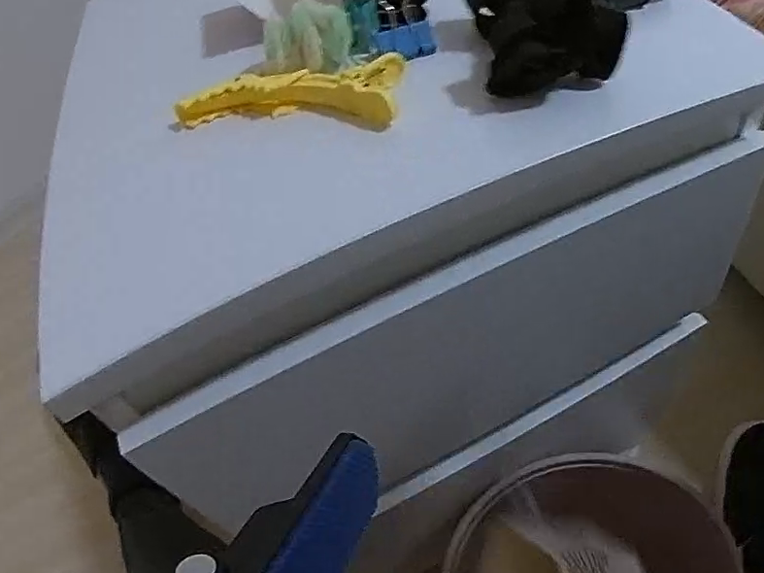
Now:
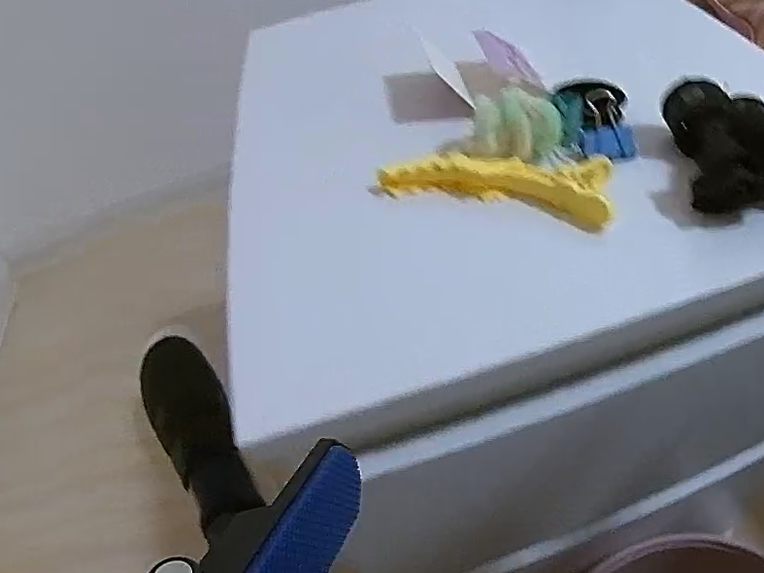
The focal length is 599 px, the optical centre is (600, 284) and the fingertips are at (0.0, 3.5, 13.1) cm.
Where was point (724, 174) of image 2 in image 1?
[512, 50]
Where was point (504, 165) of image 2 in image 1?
[291, 78]
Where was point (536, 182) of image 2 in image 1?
[320, 88]
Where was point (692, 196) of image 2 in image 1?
[486, 81]
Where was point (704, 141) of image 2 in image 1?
[499, 22]
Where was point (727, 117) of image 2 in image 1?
out of view
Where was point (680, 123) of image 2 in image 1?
[481, 10]
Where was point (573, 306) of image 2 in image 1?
[348, 209]
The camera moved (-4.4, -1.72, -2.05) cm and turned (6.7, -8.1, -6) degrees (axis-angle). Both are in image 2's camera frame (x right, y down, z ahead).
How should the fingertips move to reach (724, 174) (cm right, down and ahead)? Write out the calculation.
Same point in image 1: (512, 50)
Lens distortion: large, but it mostly cancels out here
Without the rotation = (512, 50) rotated by (-6.7, 8.1, 6) degrees = (619, 126)
Parallax in x = 619 − 724 = -105 px
Pixels from centre = 619 − 600 = 19 px
Depth = (focal length × move right − pixels from centre × move ahead) / parallax = (599 × (-4.4) − 19 × (-2.05)) / (-105) = (-2635.6 − (-38.95)) / (-105) = -2596.65 / (-105) = 24.7 cm
Right of the camera ≈ 5.3 cm
Down from the camera ≈ -4.7 cm
From the fingertips = (right, down, depth) − fingertips = (5.3, -4.7, 24.7) − (0.0, 3.5, 13.1) = (5.3, -8.2, 11.6) cm
Between the fingers? no
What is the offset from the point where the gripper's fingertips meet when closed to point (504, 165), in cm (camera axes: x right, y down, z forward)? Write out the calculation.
Same point in image 1: (291, 78)
Lens distortion: too large to triangulate
Estimated depth ≈ 25.0 cm
Right of the camera ≈ -4.1 cm
Down from the camera ≈ -5.1 cm
From the fingertips = (right, down, depth) − fingertips = (-4.1, -5.1, 25.0) − (0.0, 3.5, 13.1) = (-4.1, -8.6, 11.9) cm
Between the fingers? no
